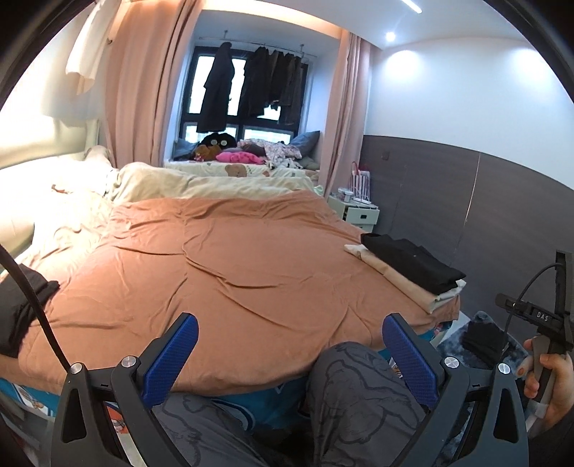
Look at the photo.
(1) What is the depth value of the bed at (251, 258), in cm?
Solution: around 69.4 centimeters
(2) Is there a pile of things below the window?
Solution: Yes, a pile of soft, colorful items sits below the window.
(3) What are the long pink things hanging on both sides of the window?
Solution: They are curtains.
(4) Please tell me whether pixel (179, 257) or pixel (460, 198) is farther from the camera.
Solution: pixel (460, 198)
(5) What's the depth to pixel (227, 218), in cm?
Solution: around 105.0 centimeters
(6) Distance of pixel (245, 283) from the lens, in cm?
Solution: around 55.6 centimeters
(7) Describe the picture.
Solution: A wide-angle view of a bedroom shows a large bed with an orange-brown sheet, folded fabrics on it, pink curtains, and dark clothes hanging in front of a window, with black and blue gripper parts in the foreground.
